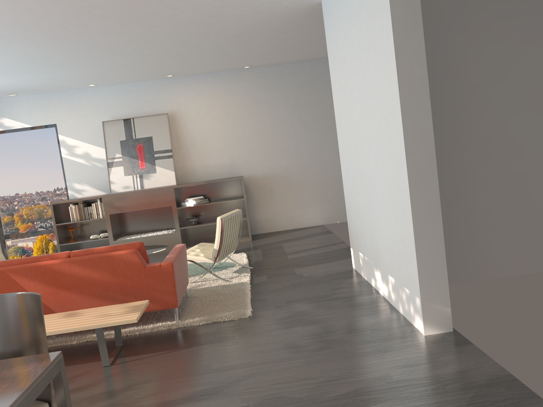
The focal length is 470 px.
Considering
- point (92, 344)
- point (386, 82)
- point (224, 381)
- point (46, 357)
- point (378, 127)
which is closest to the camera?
point (46, 357)

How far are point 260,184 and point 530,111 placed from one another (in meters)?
5.34

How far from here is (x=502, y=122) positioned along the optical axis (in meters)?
4.45

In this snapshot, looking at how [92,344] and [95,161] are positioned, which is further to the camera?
[95,161]

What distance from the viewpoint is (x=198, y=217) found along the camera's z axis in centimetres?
887

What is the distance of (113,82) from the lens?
8.54m

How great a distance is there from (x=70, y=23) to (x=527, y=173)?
4924mm

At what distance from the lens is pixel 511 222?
4.54 m

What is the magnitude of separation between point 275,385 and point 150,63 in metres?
5.83

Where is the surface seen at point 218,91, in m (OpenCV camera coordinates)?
(-0.99, -2.03, 8.86)

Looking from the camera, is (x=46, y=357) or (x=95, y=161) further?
(x=95, y=161)

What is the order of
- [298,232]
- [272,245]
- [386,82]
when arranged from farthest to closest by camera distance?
[298,232]
[272,245]
[386,82]

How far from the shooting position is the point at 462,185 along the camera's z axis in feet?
14.7

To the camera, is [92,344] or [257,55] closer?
[92,344]

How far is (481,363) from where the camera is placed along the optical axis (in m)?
2.95

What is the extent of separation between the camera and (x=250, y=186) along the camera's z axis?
29.7 feet

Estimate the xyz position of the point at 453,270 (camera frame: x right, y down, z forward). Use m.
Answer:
(1.75, 0.68, 4.54)

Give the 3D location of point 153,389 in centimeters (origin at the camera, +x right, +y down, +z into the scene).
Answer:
(-80, 129, 319)

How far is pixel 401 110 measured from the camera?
10.9ft

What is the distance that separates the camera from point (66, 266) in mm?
4142

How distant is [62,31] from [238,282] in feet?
11.4

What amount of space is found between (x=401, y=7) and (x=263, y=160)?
5871 millimetres

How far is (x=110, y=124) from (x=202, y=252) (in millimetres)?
3978
